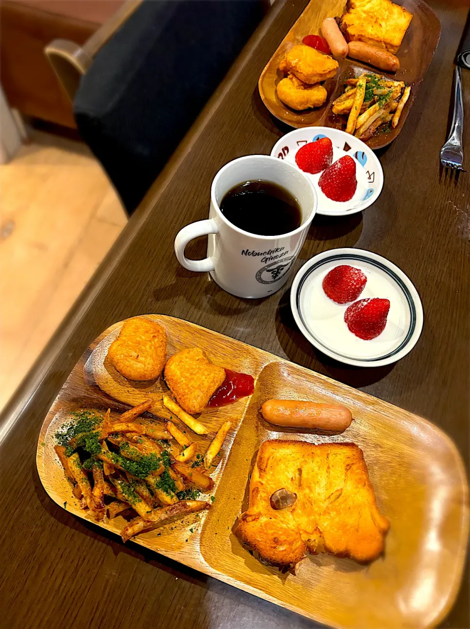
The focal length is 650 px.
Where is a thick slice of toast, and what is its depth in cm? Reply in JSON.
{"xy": [315, 504], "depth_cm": 45.8}
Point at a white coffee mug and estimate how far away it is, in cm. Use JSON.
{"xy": [244, 247], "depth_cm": 48.1}
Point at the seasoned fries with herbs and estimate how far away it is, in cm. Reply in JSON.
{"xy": [131, 468], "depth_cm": 45.4}
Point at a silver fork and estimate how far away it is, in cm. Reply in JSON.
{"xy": [456, 129], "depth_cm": 65.7}
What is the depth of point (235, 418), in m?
0.497
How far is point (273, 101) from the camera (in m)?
0.648
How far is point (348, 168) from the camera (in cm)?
57.8
